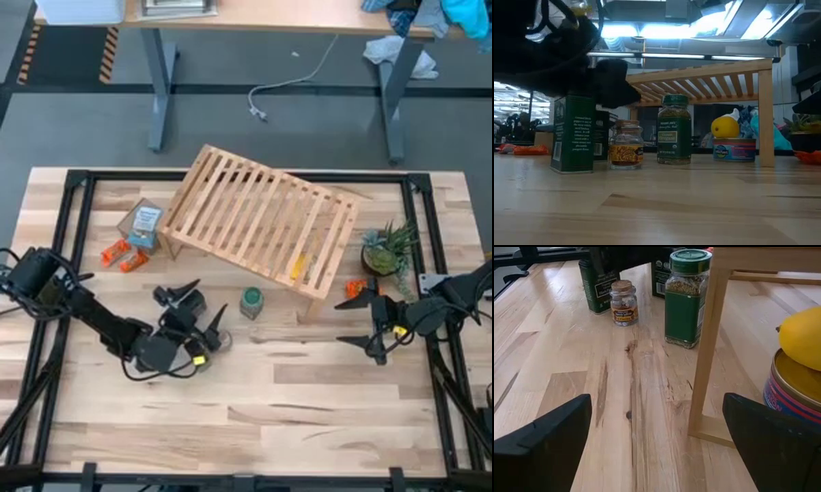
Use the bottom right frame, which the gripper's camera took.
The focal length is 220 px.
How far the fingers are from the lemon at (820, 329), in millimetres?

145 mm

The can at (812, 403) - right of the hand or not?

yes

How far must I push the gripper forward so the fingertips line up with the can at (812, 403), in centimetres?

4.7 cm

